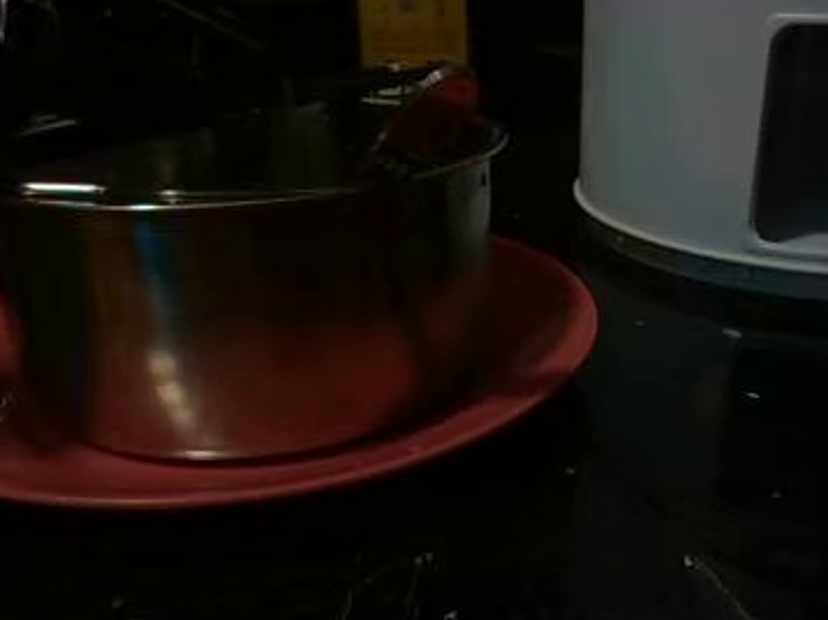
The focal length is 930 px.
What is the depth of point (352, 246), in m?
0.228
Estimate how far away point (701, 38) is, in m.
0.335
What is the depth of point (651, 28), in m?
0.351
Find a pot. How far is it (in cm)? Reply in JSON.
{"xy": [220, 292], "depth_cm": 22.2}
